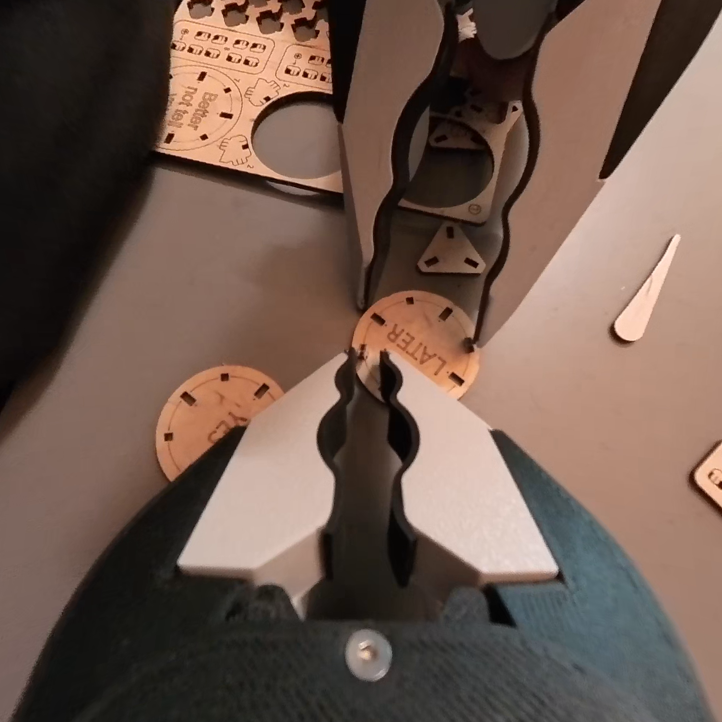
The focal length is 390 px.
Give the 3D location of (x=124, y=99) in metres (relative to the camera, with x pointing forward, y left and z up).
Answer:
(0.173, 0.099, 0.109)

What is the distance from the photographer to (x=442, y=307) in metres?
0.165

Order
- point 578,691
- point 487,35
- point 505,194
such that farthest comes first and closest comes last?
point 505,194
point 487,35
point 578,691

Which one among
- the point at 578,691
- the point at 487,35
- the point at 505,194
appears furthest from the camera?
the point at 505,194

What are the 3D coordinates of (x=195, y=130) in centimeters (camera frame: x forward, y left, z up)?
(19.2, 7.8, 10.7)

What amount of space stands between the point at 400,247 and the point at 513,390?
0.079 m

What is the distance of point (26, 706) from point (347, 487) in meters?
0.104

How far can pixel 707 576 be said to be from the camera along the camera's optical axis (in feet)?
0.434

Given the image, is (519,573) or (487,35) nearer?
(519,573)

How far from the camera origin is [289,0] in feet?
0.735

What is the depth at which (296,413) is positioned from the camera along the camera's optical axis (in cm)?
9.9

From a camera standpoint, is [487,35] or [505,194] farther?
[505,194]

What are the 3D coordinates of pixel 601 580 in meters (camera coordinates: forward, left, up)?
(0.059, -0.039, -0.036)

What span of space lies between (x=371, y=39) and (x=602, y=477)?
0.550 ft

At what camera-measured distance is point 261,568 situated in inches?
2.44

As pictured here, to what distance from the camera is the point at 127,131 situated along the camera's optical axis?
0.172m

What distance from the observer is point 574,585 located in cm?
5.8

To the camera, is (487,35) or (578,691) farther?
(487,35)

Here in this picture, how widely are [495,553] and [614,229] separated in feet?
0.577

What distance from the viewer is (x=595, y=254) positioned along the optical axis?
0.176 meters

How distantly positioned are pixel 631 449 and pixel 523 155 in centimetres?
14.4

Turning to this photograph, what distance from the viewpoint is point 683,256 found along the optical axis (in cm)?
17.5

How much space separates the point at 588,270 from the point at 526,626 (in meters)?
0.163
